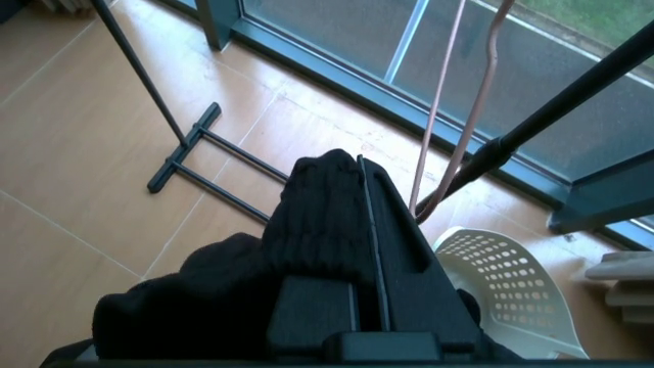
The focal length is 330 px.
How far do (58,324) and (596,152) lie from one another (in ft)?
5.709

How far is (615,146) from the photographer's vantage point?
39.27 inches

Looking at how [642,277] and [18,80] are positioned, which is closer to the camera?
[642,277]

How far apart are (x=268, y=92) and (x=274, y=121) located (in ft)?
0.421

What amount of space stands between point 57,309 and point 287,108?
976 mm

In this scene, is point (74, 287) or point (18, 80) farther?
point (18, 80)

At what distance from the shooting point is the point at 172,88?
1257mm

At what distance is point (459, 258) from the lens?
104.5 cm

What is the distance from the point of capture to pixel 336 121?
127.0 centimetres

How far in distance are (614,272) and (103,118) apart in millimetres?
1840

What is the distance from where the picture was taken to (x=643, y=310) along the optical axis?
3.439 ft

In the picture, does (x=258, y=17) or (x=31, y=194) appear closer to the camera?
(x=31, y=194)

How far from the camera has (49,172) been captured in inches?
43.83

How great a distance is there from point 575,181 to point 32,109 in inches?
78.49

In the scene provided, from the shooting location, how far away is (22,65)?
1.236m

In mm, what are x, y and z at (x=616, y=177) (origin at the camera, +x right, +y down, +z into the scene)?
(917, -11, 1020)

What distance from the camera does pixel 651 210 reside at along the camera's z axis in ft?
2.884

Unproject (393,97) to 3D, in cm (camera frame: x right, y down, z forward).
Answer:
(26.8, -32.2, 126.8)

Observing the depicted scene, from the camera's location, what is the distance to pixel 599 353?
1.092 meters

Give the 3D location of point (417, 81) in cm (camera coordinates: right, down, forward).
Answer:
(33.4, -35.9, 118.3)

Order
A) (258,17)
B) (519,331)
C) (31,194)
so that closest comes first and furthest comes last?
1. (519,331)
2. (31,194)
3. (258,17)

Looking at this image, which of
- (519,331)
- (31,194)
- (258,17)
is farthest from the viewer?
(258,17)

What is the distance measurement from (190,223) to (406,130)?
33.66 inches
